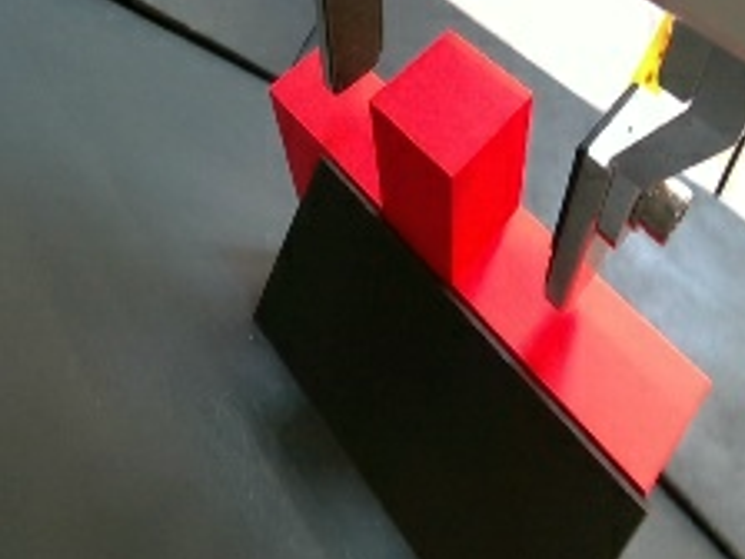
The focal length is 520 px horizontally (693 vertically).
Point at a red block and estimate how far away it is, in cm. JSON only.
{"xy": [453, 128], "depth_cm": 12.7}
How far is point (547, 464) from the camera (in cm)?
12.5
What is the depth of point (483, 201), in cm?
13.8
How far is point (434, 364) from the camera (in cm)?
14.2
